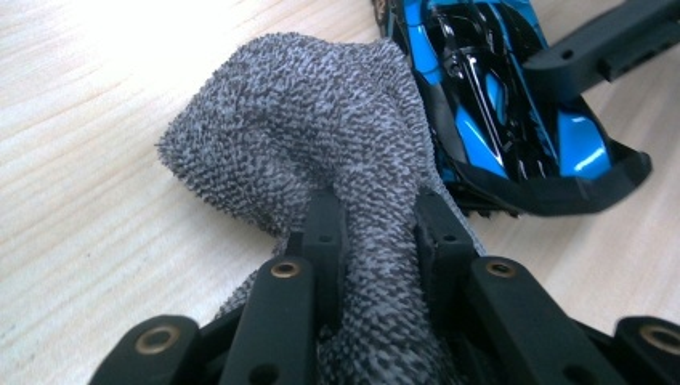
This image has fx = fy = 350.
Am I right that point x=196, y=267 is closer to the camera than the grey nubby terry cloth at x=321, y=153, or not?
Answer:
No.
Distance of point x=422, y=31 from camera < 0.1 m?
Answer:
No.
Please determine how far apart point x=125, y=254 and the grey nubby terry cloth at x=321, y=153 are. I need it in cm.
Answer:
7.6 cm.
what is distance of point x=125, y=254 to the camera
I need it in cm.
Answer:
11.3 cm.
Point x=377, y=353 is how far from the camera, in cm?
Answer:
6.4 cm.
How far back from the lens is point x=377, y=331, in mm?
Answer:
66 mm.
